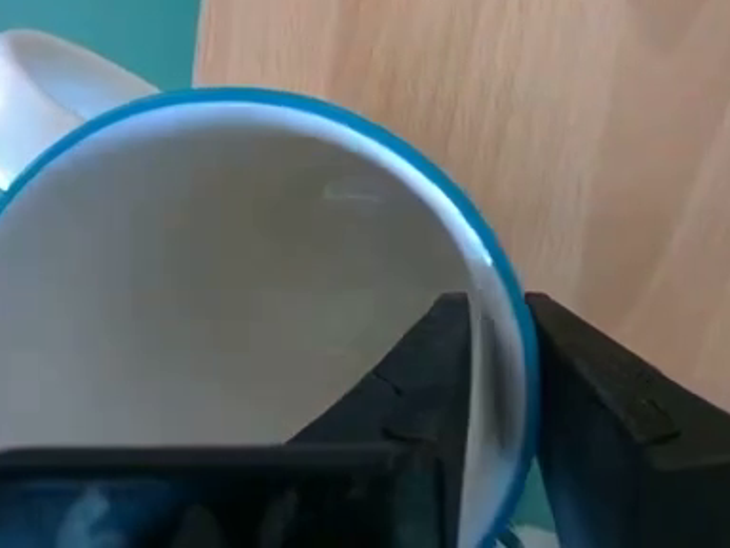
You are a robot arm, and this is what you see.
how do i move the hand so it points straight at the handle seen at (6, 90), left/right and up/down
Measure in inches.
3 inches left and 2 inches up
